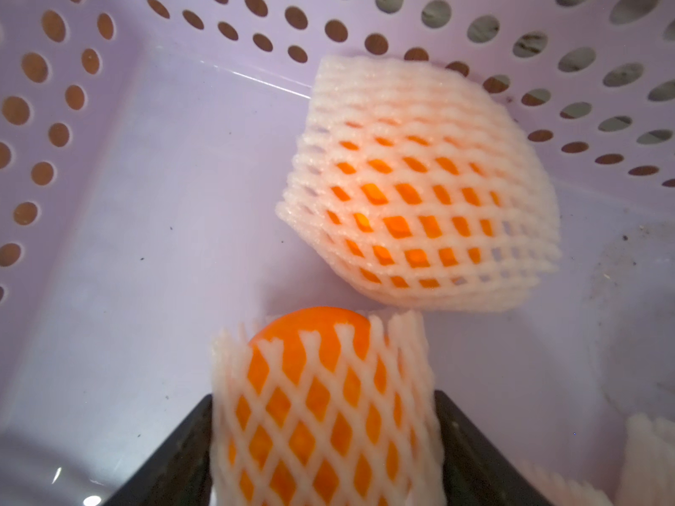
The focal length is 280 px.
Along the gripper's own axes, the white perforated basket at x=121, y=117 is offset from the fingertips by 0.092 m left, 0.080 m up and 0.074 m forward.
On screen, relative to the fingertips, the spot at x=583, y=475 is lower.
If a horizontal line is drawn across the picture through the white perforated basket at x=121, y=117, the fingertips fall below it.
